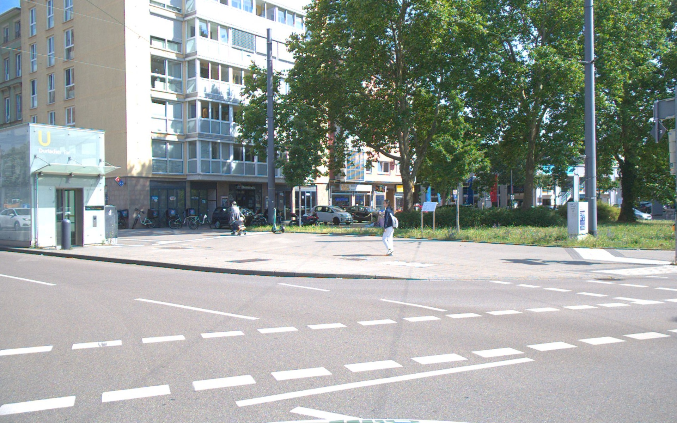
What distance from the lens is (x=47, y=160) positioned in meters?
20.5

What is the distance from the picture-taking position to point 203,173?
40.0 meters

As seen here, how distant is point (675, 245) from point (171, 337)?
17.5 metres

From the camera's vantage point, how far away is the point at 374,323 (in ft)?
24.0

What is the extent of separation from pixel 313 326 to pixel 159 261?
926 cm

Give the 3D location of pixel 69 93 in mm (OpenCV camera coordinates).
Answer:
(-20509, -8117, 42501)

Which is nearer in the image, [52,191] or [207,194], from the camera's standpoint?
[52,191]

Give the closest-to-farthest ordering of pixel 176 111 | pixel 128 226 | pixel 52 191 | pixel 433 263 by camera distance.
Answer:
pixel 433 263 < pixel 52 191 < pixel 128 226 < pixel 176 111

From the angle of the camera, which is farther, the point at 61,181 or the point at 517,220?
the point at 517,220

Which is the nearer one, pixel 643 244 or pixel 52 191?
pixel 643 244

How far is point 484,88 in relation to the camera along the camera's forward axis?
115 ft

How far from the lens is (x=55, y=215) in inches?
817

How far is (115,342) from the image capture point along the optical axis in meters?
6.25

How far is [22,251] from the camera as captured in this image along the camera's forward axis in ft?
64.6

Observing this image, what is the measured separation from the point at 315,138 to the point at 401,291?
24696 mm

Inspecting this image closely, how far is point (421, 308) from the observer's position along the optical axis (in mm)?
8353

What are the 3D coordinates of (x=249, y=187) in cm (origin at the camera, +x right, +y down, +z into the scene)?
(-745, -153, 4509)

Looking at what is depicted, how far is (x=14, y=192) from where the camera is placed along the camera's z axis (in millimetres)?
21129

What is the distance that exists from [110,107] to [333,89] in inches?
589

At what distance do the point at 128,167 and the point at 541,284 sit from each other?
1243 inches

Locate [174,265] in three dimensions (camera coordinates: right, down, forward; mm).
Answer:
(-4381, 1406, 14677)

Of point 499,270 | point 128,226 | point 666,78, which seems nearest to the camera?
point 499,270

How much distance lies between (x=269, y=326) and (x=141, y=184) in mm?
33173
